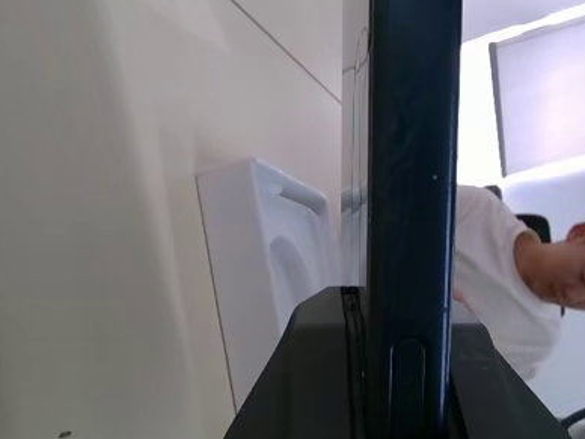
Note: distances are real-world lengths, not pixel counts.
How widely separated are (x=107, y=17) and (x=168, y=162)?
52mm

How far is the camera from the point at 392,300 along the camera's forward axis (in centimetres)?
6.3

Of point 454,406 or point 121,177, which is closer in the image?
point 454,406

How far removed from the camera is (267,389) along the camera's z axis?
0.234 ft

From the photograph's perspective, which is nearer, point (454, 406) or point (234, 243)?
point (454, 406)

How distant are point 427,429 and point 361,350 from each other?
1.4cm

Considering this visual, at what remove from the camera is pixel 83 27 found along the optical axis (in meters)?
0.192

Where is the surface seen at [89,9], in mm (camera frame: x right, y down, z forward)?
(-65, -68, 197)

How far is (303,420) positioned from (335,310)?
2.3 cm

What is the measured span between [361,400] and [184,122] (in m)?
0.189

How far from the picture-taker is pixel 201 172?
0.781 feet

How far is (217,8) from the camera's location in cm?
31.0

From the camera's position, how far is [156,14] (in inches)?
9.47

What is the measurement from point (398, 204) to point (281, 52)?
0.359 meters

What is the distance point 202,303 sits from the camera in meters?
0.216

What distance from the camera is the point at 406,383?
0.062m

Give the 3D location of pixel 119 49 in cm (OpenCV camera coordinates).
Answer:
(-5.9, -5.8, 20.9)

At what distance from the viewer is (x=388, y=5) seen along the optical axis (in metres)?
0.064

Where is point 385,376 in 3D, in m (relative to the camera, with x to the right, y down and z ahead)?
(0.010, 0.017, 0.062)
